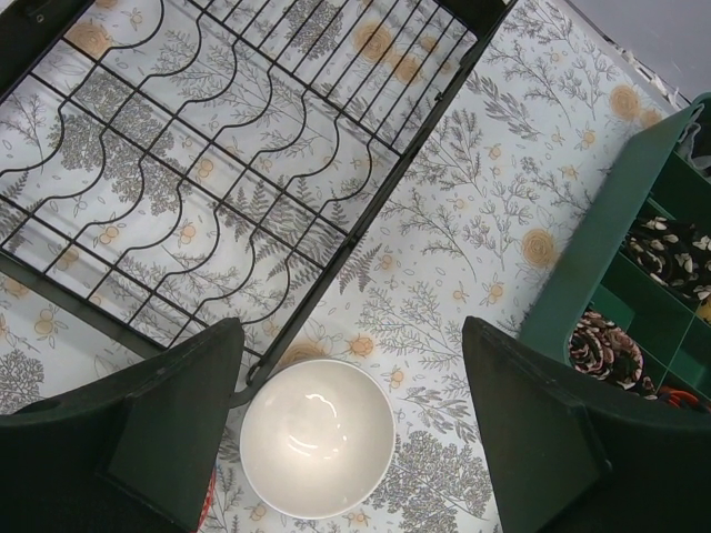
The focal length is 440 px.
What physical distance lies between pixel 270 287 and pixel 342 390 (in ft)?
0.36

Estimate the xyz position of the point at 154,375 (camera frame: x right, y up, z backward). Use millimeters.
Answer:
(-43, -22, -92)

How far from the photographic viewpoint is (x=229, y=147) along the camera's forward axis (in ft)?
1.26

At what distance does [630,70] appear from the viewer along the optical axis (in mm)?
492

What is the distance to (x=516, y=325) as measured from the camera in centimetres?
43.6

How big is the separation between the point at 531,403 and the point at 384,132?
1.192ft

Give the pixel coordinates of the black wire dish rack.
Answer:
(378,193)

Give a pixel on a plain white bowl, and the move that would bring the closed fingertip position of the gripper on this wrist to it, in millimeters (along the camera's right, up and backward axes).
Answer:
(318, 436), offset (-32, -128, -237)

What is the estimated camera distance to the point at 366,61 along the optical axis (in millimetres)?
417

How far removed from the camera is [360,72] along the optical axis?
1.362 ft

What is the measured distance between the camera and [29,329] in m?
0.34

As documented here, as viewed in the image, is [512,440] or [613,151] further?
[613,151]

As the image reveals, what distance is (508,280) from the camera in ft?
1.44

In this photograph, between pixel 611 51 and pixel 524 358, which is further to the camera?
pixel 611 51

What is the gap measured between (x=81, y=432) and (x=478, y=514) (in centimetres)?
44.0

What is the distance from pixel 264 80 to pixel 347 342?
250 millimetres

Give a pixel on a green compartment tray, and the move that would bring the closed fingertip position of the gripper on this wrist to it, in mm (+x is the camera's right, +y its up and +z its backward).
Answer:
(621, 267), offset (250, 23, -256)

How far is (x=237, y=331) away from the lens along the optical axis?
0.475 ft

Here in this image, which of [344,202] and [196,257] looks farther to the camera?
[344,202]

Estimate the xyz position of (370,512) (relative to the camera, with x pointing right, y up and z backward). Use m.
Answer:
(0.013, -0.219, -0.394)
